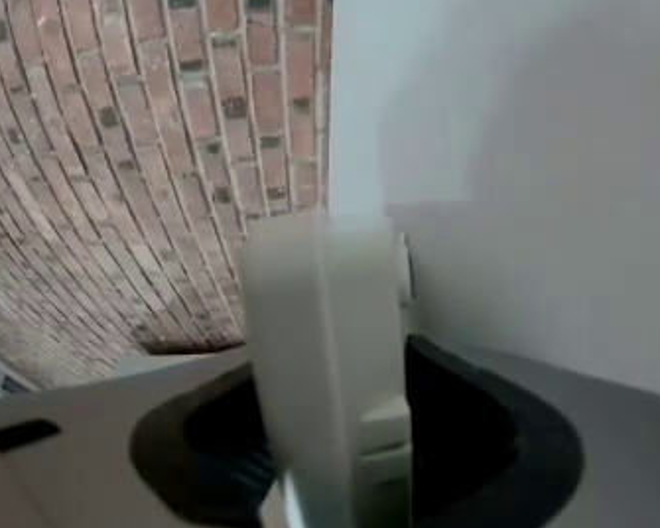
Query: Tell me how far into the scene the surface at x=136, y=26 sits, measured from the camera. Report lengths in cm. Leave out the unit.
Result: 31.6
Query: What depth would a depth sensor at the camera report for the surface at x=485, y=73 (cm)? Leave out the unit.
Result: 10.3
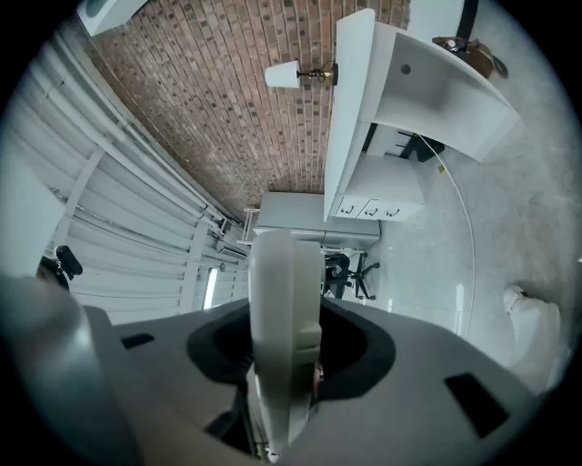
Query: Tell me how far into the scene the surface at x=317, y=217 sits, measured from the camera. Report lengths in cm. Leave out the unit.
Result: 154.5
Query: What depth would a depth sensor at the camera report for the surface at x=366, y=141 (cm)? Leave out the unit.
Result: 87.0
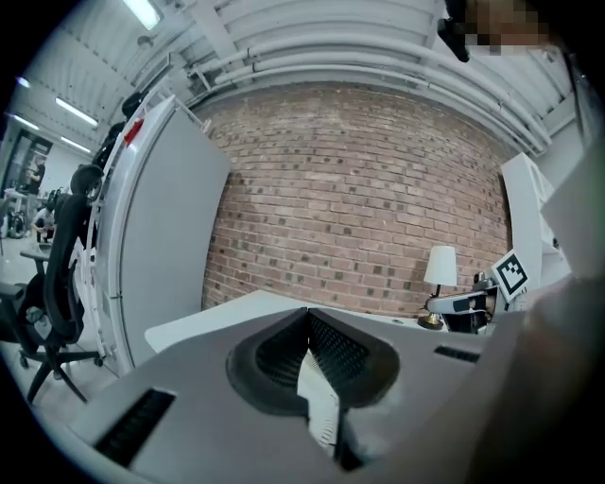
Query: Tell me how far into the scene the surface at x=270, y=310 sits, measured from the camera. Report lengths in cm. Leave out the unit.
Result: 53.3
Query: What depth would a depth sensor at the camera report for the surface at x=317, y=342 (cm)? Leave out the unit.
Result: 8.6
